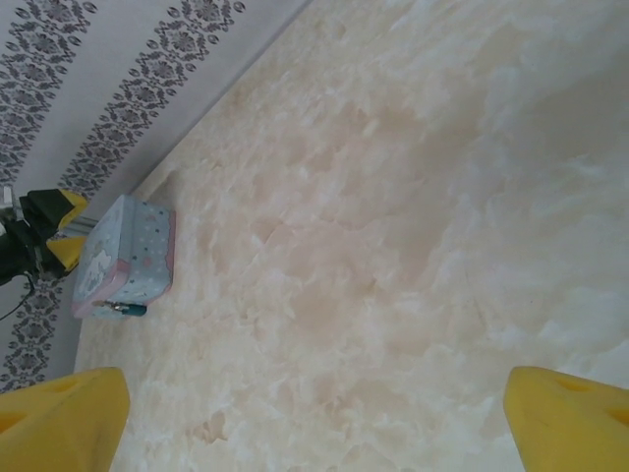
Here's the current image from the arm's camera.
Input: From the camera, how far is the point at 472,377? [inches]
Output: ~8.3 in
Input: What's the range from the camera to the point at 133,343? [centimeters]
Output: ~56.5 cm
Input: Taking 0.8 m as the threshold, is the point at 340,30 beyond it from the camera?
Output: no
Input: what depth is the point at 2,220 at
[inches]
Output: ~20.6 in
